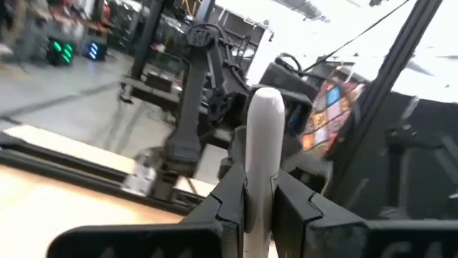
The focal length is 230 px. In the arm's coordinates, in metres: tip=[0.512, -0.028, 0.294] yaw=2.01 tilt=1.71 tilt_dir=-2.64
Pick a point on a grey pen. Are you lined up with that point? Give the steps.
Grey pen: pixel (259, 155)
Where the gripper would land if lowered straight down: below the picture
Gap right in the picture ≈ -0.009 m
Gap up in the picture ≈ -0.032 m (measured parallel to the ground, though from here the point appears above the landing spot)
Picture right, in the arm's axes = (cos(yaw), sin(yaw)) = (cos(2.01), sin(2.01)) = (-0.425, 0.905)
Picture up, in the arm's axes = (-sin(yaw), cos(yaw)) = (-0.905, -0.425)
Move = gap right * picture right + gap up * picture up = -0.009 * (-0.425, 0.905) + (-0.032) * (-0.905, -0.425) = (0.033, 0.005) m
Goal = tip + move = (0.512, -0.028) + (0.033, 0.005) = (0.545, -0.023) m
Distance to move = sqrt(0.033^2 + 0.005^2) = 0.033 m
Lined up (within 0.02 m)? 0.033 >= 0.02, so no
